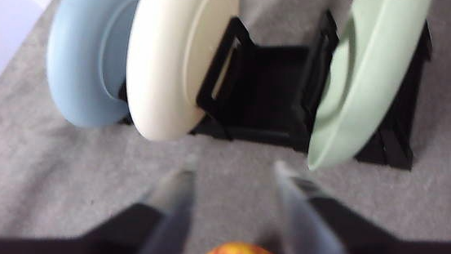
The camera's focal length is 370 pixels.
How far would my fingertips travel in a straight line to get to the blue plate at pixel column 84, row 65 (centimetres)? 28.0 centimetres
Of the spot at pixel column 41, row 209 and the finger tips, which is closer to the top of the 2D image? the finger tips
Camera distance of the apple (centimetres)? 26.3 centimetres
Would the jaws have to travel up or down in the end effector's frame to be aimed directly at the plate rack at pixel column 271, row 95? down
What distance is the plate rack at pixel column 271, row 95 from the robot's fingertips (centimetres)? 26.5 centimetres
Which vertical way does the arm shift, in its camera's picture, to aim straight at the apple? down
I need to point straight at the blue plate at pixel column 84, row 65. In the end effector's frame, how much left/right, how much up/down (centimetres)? left 15.0 centimetres; down 3.0 centimetres
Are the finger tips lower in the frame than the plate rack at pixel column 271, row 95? yes
